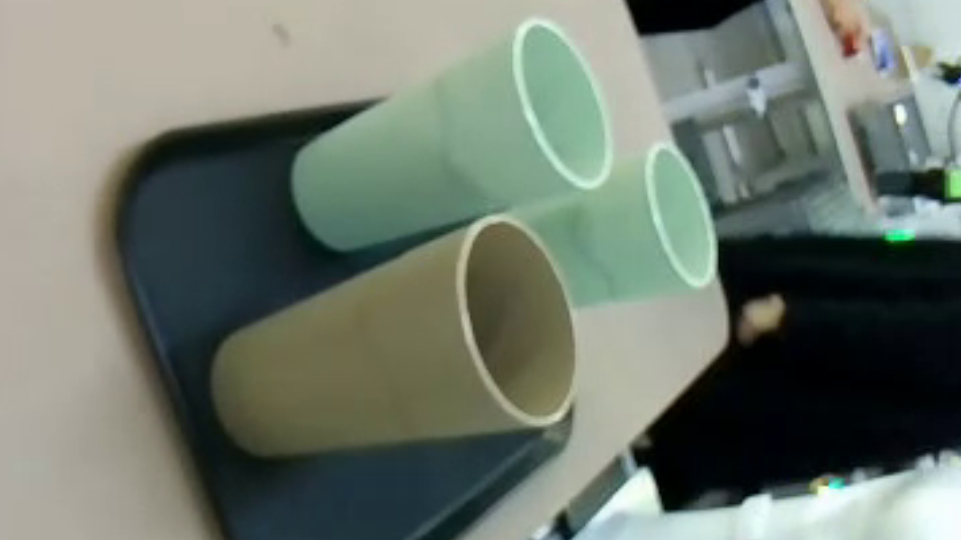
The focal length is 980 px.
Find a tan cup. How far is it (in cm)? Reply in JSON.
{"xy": [449, 341], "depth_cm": 36.4}
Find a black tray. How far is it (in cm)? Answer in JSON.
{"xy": [327, 533], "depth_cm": 50.5}
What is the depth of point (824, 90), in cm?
194.6
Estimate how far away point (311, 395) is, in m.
0.418
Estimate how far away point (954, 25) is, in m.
4.089
